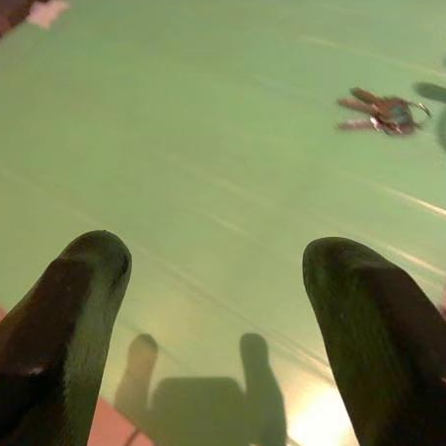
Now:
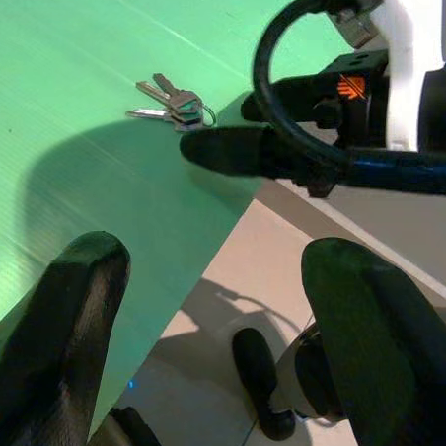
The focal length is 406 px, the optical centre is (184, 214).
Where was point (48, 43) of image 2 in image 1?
[252, 83]
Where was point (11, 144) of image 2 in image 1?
[246, 169]
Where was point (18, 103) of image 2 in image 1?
[242, 135]
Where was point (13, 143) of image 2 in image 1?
[247, 168]
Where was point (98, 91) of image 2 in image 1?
[305, 113]
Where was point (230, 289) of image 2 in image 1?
hidden
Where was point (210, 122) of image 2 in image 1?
[419, 121]
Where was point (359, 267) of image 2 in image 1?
on the gripper
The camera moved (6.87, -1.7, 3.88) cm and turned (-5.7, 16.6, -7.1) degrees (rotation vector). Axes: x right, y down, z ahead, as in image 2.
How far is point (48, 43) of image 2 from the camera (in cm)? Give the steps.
Same point in image 1: (252, 83)
Lens distortion: small
Corrected for the turn = (252, 83) rotated by (5.7, -16.6, 7.1) degrees = (153, 41)
Disparity in x = 153 - 48 = 105 px
Pixels from centre = 153 - 184 = -31 px
Depth = (focal length * move right - pixels from centre * move ahead) / disparity = (406 * 6.87 - (-31) * 3.88) / 105 = (2789.22 - (-120.28)) / 105 = 2909.5 / 105 = 27.7 cm
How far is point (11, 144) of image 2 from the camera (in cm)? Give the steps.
Same point in image 1: (246, 169)
Lens distortion: small
Corrected for the turn = (246, 169) rotated by (5.7, -16.6, 7.1) degrees = (136, 128)
Disparity in x = 136 - 11 = 125 px
Pixels from centre = 136 - 184 = -48 px
Depth = (focal length * move right - pixels from centre * move ahead) / disparity = (406 * 6.87 - (-48) * 3.88) / 125 = (2789.22 - (-186.24)) / 125 = 2975.46 / 125 = 23.8 cm
